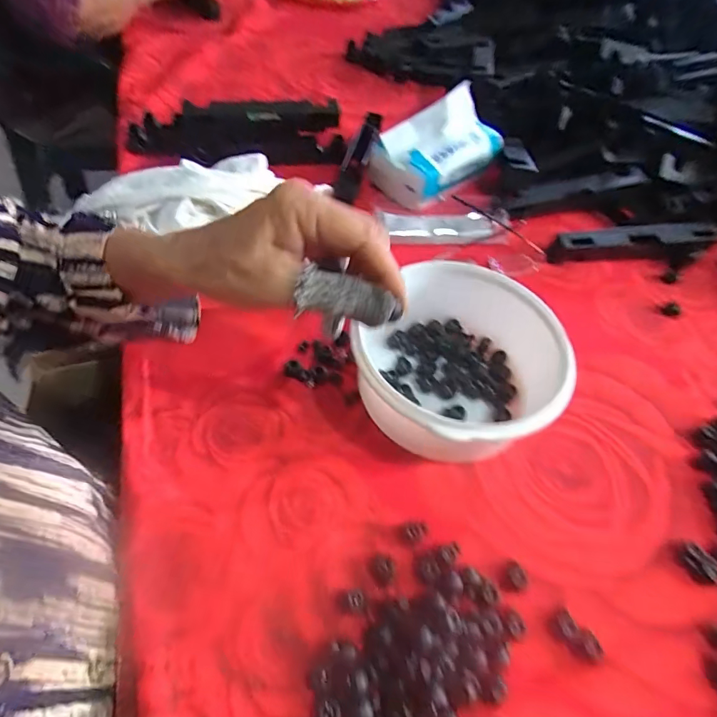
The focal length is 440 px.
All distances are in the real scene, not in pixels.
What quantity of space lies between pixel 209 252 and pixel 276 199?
0.044 metres

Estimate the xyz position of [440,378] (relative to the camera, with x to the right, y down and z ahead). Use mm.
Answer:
(72, 17, 390)

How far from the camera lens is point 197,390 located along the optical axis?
369mm

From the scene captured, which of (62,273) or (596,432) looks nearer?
(62,273)

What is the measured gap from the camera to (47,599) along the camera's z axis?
227 millimetres

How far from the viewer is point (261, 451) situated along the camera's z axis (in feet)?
1.114

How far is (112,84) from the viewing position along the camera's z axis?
2.339ft

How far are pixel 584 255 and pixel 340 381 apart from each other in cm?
32.2

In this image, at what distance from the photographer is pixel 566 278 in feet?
1.594

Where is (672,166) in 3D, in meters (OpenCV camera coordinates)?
(0.377, -0.230, 0.530)

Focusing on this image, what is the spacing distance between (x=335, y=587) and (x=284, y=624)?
0.038 meters

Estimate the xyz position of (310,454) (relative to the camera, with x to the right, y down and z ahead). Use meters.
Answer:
(-0.037, 0.074, 0.343)

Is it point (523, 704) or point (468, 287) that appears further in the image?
point (468, 287)

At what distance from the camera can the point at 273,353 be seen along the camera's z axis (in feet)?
1.296

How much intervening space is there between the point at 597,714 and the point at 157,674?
25.5cm

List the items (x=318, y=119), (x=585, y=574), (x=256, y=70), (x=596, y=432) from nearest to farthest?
(x=585, y=574)
(x=596, y=432)
(x=318, y=119)
(x=256, y=70)

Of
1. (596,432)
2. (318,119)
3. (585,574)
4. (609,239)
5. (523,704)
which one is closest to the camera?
(523,704)

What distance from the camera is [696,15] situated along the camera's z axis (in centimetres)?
68.7

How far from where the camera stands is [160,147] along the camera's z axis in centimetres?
55.5

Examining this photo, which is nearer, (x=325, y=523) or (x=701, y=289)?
(x=325, y=523)

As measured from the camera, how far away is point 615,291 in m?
0.487

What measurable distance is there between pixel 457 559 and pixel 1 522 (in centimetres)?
25.9

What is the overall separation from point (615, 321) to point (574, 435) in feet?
0.529
